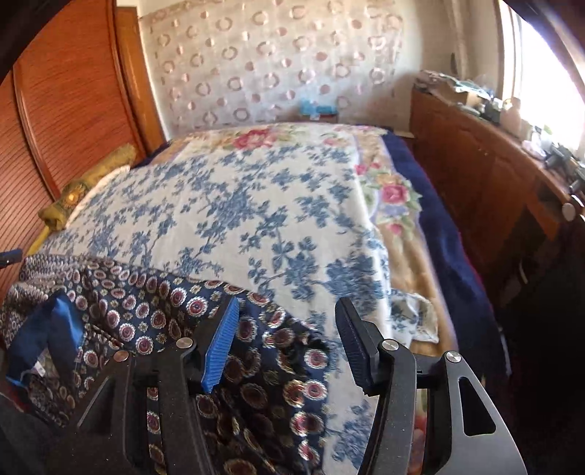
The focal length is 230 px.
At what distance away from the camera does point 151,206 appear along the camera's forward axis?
0.987ft

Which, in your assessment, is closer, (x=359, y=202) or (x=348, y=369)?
(x=348, y=369)

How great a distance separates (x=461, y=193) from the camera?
40.76 inches

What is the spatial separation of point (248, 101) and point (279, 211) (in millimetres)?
1972

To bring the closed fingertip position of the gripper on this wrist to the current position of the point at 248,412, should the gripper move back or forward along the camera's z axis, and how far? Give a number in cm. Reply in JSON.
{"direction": "back", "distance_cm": 1.9}

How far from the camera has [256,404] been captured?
11.0 cm

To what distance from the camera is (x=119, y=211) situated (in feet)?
1.017

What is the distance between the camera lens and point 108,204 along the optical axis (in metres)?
0.339

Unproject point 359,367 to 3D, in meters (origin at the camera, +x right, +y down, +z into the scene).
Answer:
(0.028, 0.048, 0.073)

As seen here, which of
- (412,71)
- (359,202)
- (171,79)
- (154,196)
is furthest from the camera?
(171,79)

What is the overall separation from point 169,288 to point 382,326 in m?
0.169

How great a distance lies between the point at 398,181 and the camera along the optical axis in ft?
2.499

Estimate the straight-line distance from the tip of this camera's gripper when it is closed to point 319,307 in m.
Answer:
0.046

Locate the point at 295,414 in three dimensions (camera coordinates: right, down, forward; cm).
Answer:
(0.5, 9.6, 9.9)

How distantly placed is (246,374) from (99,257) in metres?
0.265

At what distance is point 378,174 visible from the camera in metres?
0.803

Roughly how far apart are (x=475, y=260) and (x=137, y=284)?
140.5 cm

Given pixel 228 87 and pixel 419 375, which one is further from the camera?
pixel 228 87

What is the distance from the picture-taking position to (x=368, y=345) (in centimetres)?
7.6

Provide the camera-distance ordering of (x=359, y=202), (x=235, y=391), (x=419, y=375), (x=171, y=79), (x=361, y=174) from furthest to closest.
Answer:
(x=171, y=79) → (x=361, y=174) → (x=359, y=202) → (x=235, y=391) → (x=419, y=375)

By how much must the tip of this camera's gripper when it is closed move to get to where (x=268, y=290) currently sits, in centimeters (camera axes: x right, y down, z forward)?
(-1.6, 0.4, 5.3)

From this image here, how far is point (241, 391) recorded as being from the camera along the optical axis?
0.118 meters

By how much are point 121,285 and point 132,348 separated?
0.077 metres

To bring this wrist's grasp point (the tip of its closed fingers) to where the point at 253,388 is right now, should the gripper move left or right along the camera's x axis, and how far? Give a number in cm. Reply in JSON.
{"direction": "left", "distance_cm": 2.2}

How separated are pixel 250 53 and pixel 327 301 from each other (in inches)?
82.36

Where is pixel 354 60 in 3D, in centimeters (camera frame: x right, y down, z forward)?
(55.8, -150.8, 135.2)

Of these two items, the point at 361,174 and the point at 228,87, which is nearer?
the point at 361,174
